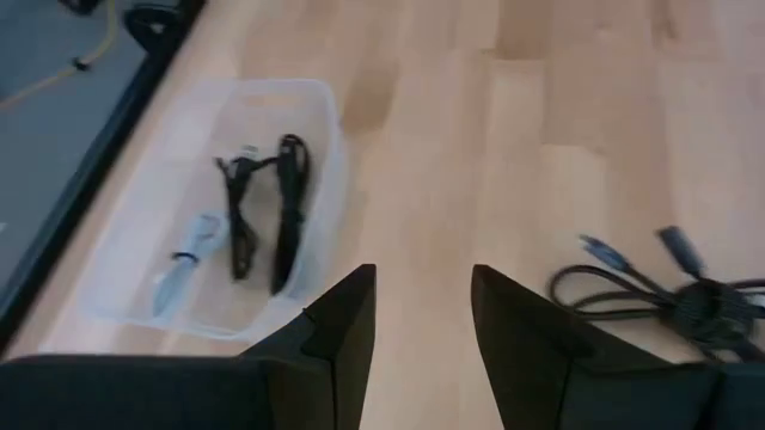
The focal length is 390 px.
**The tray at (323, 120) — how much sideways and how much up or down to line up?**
The end effector points straight at the tray at (323, 120) after shifting 3 inches to the left and 1 inch up.

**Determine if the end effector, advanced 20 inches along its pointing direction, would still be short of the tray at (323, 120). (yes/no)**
No.

